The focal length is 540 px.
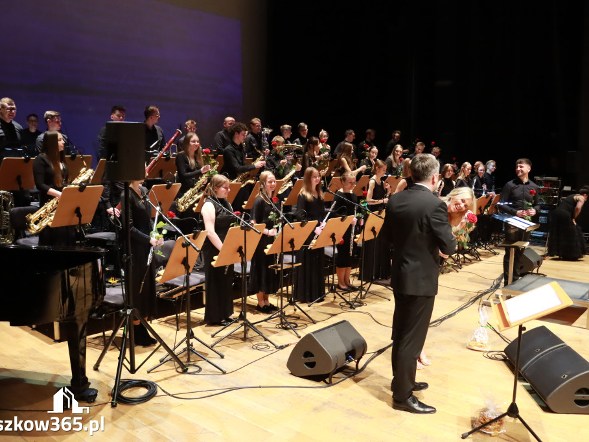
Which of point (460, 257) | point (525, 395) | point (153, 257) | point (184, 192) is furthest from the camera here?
point (460, 257)

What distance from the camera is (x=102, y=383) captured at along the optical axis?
182 inches

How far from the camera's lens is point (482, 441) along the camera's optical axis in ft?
12.5

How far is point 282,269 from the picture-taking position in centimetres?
599

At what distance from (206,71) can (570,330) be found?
9.13 m

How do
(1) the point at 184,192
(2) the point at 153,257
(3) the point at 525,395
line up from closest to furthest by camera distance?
1. (3) the point at 525,395
2. (2) the point at 153,257
3. (1) the point at 184,192

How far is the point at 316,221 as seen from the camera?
20.5 ft

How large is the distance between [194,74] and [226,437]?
958 cm

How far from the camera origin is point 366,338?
5806 mm

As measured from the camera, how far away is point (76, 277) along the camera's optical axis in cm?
392

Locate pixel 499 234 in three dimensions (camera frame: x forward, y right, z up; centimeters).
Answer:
(1207, 453, -31)

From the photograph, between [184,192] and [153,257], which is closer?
[153,257]

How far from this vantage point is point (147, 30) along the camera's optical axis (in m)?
11.0

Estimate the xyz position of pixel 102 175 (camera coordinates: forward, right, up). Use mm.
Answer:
(7952, -2810, 667)

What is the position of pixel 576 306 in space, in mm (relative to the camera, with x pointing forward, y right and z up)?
(6475, 3346, -1012)

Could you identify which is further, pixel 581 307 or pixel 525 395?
pixel 581 307

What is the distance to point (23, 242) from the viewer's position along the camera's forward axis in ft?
21.6

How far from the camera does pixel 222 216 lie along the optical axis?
21.1 feet

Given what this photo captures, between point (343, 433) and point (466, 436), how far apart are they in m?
0.84

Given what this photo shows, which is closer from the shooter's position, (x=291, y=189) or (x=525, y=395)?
(x=525, y=395)

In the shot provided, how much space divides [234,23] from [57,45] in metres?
4.57

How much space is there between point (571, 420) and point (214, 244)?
358cm

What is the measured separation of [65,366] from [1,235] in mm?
3080
